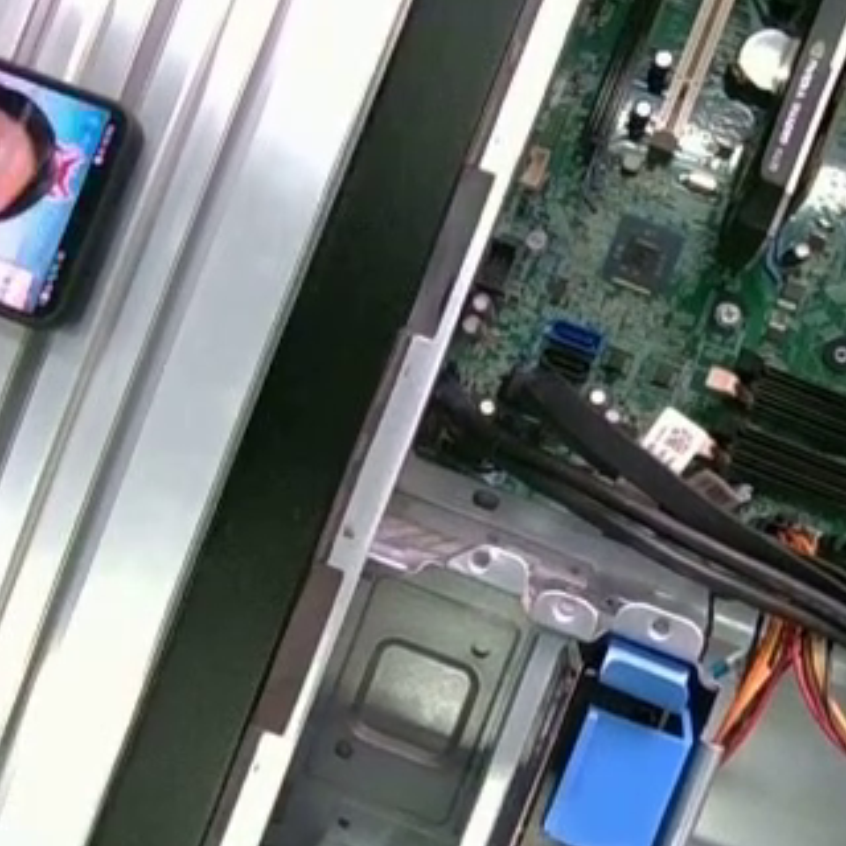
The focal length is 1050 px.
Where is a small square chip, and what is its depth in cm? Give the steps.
Position in the image: (641, 260)
Endpoints: (610, 243), (675, 267)
Apparent size = √((675 - 610)² + (267 - 243)²) = 69 px
Physical size ≈ 2.2 cm
Depth = focal length × physical size / apparent size = 1050 × 2.2 / 69 = 33.5 cm
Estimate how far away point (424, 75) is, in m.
0.182
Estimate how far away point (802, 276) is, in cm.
33.8
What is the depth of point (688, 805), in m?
0.208
